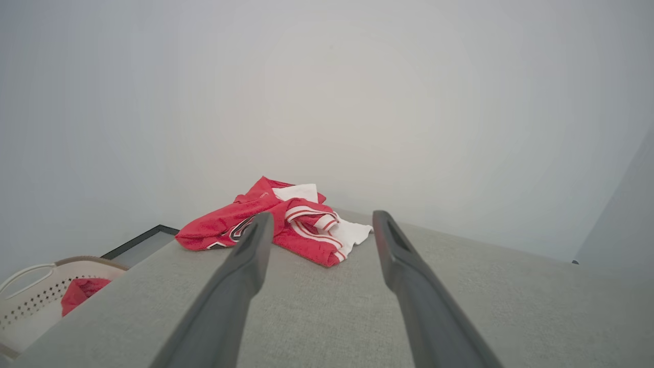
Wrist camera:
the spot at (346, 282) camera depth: 33.2 centimetres.
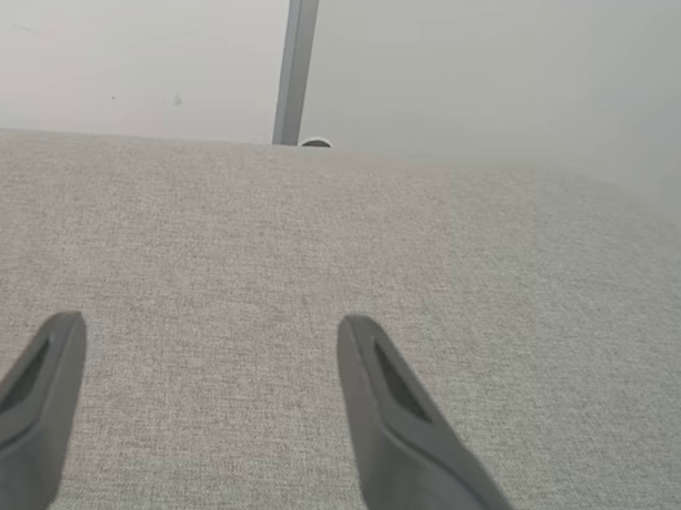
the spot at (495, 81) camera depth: 74.9 centimetres.
